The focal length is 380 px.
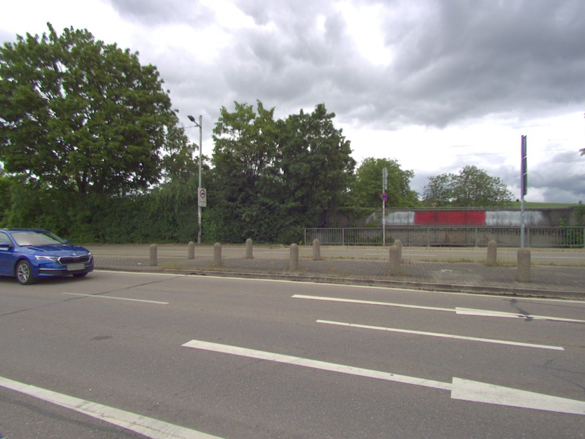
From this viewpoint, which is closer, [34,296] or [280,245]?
[34,296]

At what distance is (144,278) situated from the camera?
10.4 m

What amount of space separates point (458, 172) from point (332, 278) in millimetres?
48604

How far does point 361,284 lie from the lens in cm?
901

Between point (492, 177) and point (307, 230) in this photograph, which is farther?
point (492, 177)

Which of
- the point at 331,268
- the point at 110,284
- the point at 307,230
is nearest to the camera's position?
the point at 110,284

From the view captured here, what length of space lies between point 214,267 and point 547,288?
822cm

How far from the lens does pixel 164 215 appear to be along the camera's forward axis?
2559cm

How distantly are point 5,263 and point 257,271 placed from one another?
6.74 metres

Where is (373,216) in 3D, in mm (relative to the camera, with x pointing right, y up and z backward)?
(6161, 211, -29681)

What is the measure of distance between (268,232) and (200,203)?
5289 millimetres

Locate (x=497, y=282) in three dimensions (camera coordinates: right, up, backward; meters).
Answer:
(4.35, -1.31, -8.40)

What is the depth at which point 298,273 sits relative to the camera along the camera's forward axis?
1033cm

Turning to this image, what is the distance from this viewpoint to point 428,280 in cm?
888

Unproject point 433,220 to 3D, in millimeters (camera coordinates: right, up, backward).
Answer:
(10158, -54, -28149)

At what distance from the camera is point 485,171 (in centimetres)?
5186

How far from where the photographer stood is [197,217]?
2527 centimetres

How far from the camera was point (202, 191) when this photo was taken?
25.3 metres

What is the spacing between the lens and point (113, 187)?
92.6 ft

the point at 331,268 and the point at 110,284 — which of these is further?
the point at 331,268

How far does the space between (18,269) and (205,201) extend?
53.7ft

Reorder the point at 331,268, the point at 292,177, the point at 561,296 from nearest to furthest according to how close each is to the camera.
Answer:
the point at 561,296
the point at 331,268
the point at 292,177

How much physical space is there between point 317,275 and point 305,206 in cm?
1493
